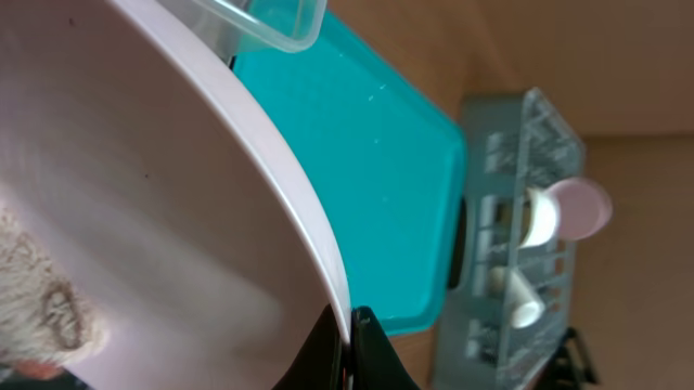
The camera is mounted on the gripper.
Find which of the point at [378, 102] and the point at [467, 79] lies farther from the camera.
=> The point at [467, 79].
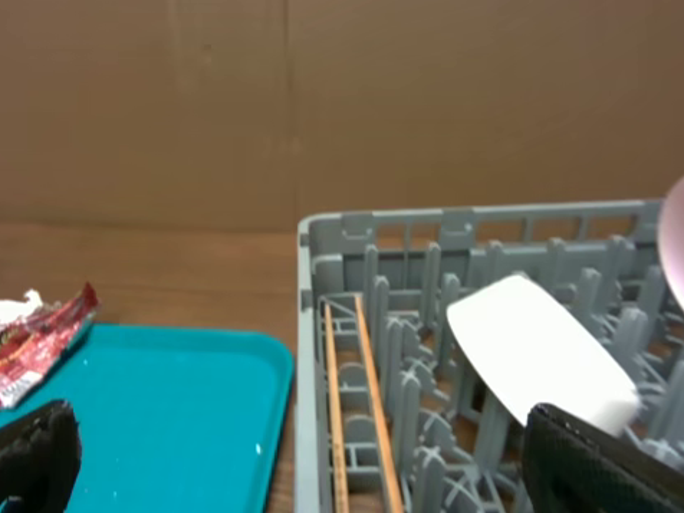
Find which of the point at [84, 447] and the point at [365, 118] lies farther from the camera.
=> The point at [365, 118].
